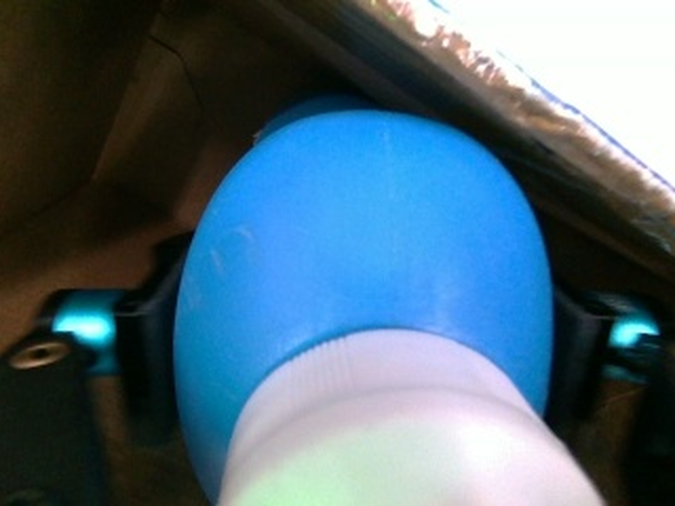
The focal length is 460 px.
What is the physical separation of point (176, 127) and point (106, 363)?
5.63 inches

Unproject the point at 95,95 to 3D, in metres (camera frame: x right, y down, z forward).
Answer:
(-0.084, -0.055, 0.152)

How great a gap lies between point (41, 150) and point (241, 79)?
0.090 m

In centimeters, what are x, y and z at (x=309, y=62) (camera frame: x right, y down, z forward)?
(-1.2, -7.9, 18.8)

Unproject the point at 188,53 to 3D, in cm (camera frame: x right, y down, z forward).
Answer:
(-6.2, -8.3, 18.5)

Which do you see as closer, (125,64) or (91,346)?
(91,346)

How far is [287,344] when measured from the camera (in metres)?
0.065

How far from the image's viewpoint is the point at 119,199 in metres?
0.191

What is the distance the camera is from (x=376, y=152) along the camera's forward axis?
73mm

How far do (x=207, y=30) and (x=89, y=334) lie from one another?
0.151 metres

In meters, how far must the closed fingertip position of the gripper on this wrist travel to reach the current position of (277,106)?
0.111

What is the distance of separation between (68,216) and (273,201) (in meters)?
0.120

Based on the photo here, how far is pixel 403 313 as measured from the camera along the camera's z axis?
66mm

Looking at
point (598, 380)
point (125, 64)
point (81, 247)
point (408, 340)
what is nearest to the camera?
point (408, 340)

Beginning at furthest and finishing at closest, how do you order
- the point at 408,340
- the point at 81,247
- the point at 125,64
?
the point at 125,64, the point at 81,247, the point at 408,340

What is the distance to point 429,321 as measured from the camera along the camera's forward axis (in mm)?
67

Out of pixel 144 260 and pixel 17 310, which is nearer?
pixel 17 310

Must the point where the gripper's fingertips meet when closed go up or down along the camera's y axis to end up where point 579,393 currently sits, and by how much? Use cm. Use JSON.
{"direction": "down", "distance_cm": 1.8}

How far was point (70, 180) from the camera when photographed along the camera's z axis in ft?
0.542

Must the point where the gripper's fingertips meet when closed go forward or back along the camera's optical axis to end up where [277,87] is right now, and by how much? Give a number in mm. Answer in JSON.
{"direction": "forward", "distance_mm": 79}

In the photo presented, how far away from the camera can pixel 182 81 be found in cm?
18.8

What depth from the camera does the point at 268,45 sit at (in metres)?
0.187

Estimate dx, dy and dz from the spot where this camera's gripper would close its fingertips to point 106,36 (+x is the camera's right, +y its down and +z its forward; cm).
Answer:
(-7.4, -7.6, 2.5)

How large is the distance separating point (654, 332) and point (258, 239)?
0.068m

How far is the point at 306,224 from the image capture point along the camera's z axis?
7.0 cm

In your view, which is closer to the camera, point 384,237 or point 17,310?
point 384,237

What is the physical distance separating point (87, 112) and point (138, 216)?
5.0 centimetres
